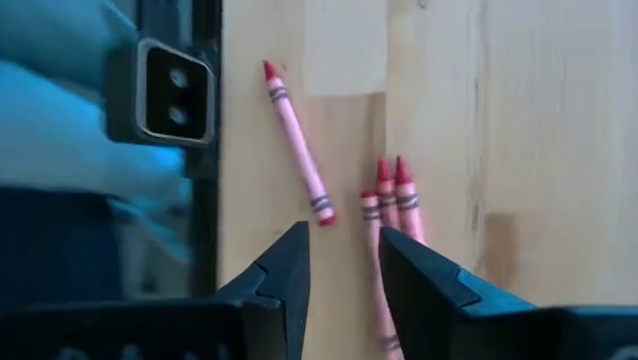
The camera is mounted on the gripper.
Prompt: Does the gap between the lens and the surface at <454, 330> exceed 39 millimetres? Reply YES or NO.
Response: YES

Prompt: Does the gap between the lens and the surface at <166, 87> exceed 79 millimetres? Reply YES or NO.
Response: YES

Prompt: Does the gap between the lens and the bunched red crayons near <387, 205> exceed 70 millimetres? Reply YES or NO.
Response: YES

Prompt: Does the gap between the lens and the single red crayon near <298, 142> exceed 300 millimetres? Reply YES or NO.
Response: NO

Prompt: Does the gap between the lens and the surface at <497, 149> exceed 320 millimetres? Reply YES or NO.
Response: NO

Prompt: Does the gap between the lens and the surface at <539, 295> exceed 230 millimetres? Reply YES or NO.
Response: NO

